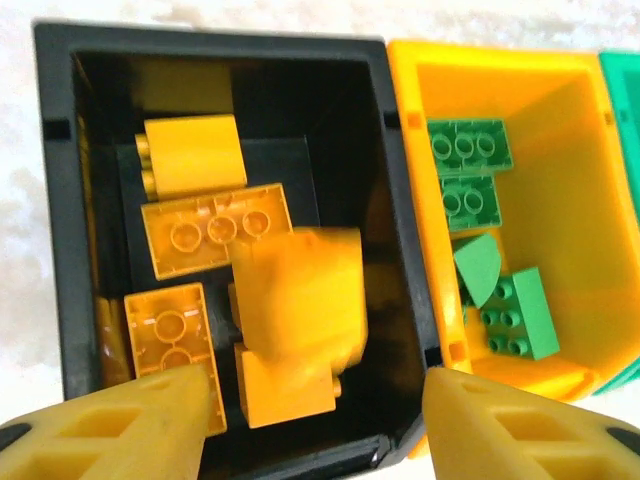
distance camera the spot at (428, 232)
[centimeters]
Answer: It's about 14.6 centimeters away.
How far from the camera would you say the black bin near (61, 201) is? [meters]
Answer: That's 0.111 meters.
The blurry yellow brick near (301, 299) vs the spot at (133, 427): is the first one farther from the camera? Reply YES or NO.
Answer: YES
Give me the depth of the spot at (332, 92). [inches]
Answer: 6.7 inches or so.
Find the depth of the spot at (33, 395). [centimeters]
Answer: It's roughly 16.8 centimeters from the lens.
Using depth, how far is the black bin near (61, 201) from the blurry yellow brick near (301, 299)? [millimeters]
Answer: Around 87 millimeters.
